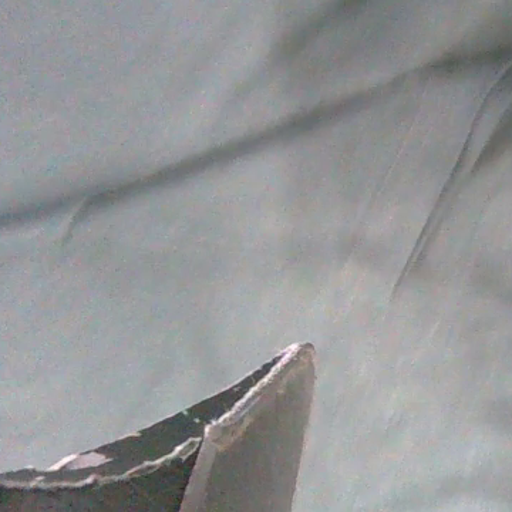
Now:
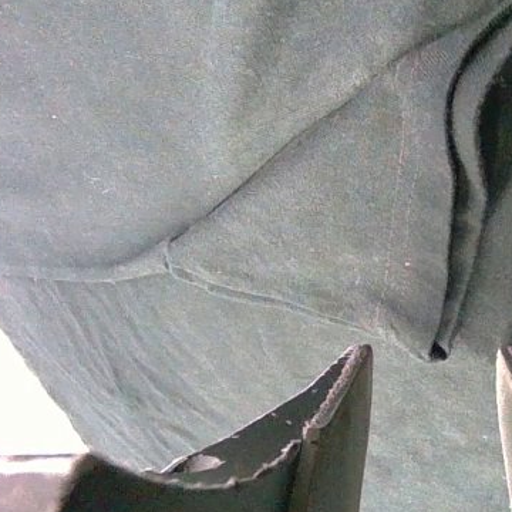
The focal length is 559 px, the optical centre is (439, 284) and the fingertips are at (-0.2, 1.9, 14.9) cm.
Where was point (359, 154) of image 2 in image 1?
[363, 135]
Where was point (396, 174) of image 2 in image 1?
[398, 151]
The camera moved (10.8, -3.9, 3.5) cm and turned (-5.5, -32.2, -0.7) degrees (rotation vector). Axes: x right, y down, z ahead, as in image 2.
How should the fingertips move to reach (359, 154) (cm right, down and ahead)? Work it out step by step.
Same point in image 1: (363, 135)
Lens distortion: small
Corrected for the turn = (363, 135) rotated by (5.5, 32.2, 0.7) degrees = (699, 59)
Shift in x = 699 - 359 = 340 px
Pixels from centre = 699 - 439 = 260 px
Depth = (focal length * move right - pixels from centre * move ahead) / shift = (559 * 10.8 - 260 * 3.5) / 340 = (6037.2 - 910) / 340 = 5127.2 / 340 = 15.1 cm
Right of the camera = (x - centre x) * depth / focal length = (359 - 439) * 15.1 / 559 = -2.2 cm
Down from the camera = (y - centre y) * depth / focal length = (154 - 284) * 15.1 / 559 = -3.5 cm
Offset = (right, down, depth) - fingertips = (-2.2, -3.5, 15.1) - (-0.2, 1.9, 14.9) = (-2.0, -5.4, 0.2) cm
Would the fingertips close on that exact spot? no
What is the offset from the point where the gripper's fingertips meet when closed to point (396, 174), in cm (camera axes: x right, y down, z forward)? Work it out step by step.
Same point in image 1: (398, 151)
Lens distortion: small
Corrected for the turn = (398, 151) rotated by (5.5, 32.2, 0.7) degrees = (743, 71)
Shift in x = 743 - 396 = 347 px
Pixels from centre = 743 - 439 = 304 px
Depth = (focal length * move right - pixels from centre * move ahead) / shift = (559 * 10.8 - 304 * 3.5) / 347 = (6037.2 - 1064) / 347 = 4973.2 / 347 = 14.3 cm
Right of the camera = (x - centre x) * depth / focal length = (396 - 439) * 14.3 / 559 = -1.1 cm
Down from the camera = (y - centre y) * depth / focal length = (174 - 284) * 14.3 / 559 = -2.8 cm
Offset = (right, down, depth) - fingertips = (-1.1, -2.8, 14.3) - (-0.2, 1.9, 14.9) = (-0.9, -4.7, -0.6) cm
Would the fingertips close on that exact spot? no
